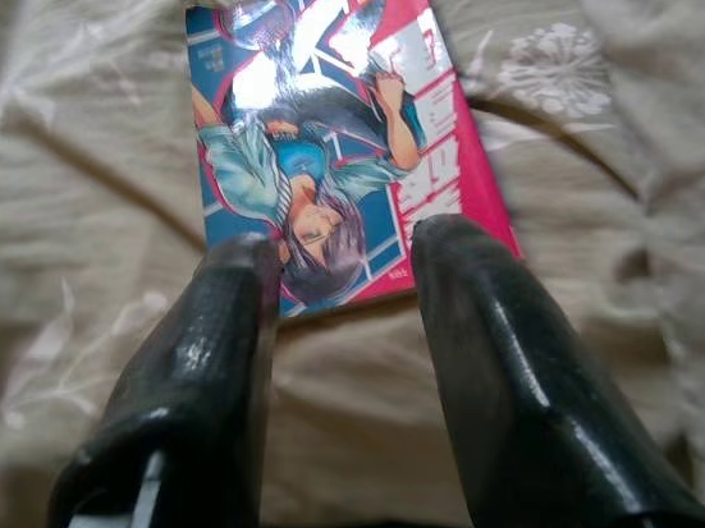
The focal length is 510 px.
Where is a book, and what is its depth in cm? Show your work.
Pixel: (335, 179)
Edge pixels: (199, 177), (465, 105)
Size in the image = √((465 - 199)² + (177 - 105)²) = 276 px
True size ≈ 15.1 cm
Distance = focal length × true size / size in the image = 510 × 15.1 / 276 = 27.9 cm
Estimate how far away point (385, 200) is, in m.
0.261
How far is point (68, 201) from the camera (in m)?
0.323
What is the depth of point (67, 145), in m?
0.337
